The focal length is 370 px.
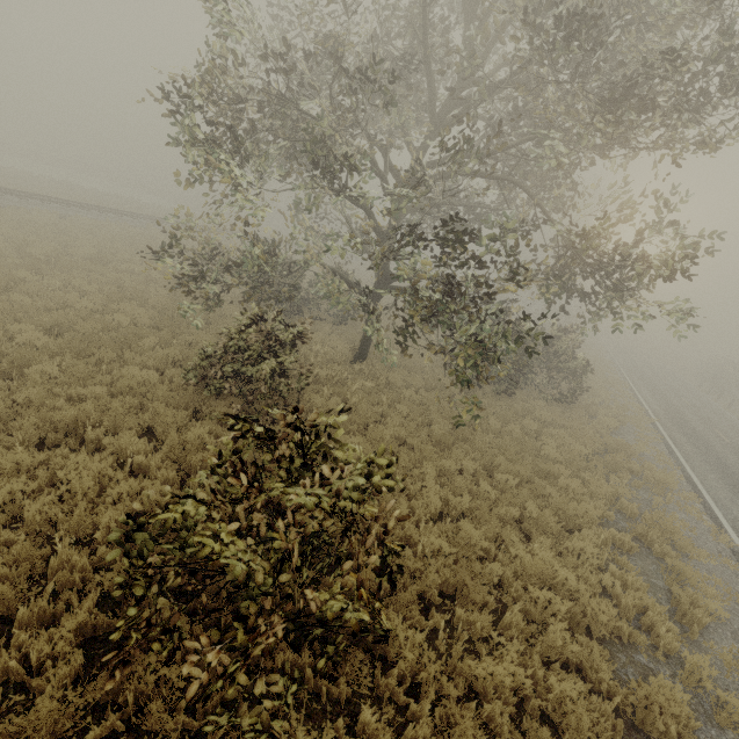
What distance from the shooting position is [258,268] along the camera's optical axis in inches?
413

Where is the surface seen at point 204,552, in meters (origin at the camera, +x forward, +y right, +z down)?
(3.15, -1.39, 1.56)

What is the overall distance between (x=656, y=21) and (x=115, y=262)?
1989 cm

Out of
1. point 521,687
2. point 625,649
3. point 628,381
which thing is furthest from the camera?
point 628,381

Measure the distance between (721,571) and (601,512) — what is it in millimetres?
3280

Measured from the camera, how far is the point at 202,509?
3591 mm

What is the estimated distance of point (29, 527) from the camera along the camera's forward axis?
5.05m

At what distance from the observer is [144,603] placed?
4255 mm

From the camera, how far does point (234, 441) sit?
4213 millimetres

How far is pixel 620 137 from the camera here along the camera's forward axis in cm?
974

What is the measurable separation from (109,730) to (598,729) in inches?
227

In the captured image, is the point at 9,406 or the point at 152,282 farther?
the point at 152,282

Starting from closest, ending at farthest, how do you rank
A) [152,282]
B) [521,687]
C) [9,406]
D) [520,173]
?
[521,687] → [9,406] → [520,173] → [152,282]

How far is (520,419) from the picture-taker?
14.0 m

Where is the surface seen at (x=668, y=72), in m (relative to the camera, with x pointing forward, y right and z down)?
(6.67, 5.38, -5.33)

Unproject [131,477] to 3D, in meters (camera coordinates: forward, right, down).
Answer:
(6.42, -4.10, 1.86)

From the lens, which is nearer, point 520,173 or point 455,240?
point 455,240

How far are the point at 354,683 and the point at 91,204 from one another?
111 feet

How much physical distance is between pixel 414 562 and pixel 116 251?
2038 centimetres

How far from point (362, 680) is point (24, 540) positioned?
16.0 ft

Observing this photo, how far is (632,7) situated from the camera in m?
7.57

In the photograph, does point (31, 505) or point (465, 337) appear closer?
point (31, 505)

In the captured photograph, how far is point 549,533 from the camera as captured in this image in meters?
8.21
